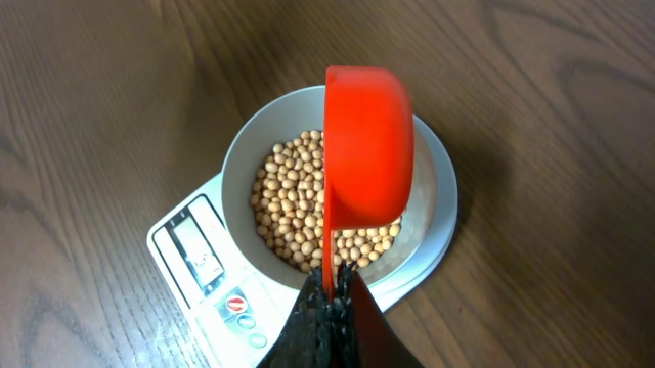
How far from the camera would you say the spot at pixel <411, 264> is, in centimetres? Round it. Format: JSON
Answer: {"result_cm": 21}
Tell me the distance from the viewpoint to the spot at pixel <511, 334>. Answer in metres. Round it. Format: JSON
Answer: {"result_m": 0.23}
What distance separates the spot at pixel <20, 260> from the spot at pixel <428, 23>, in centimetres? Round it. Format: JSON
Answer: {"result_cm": 42}
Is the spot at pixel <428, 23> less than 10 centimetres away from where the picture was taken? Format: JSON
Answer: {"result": false}
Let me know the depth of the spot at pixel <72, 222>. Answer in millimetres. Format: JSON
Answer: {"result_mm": 287}
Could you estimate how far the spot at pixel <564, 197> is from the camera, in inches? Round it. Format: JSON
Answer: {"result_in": 10}
